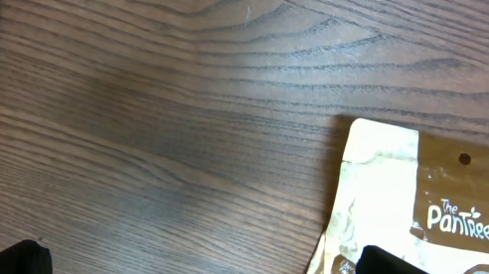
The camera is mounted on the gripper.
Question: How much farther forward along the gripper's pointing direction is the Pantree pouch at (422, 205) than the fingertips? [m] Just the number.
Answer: 0.09

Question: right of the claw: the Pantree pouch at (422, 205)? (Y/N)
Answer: Y

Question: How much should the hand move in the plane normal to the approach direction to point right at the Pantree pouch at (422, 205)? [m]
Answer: 0.14 right, 0.04 down

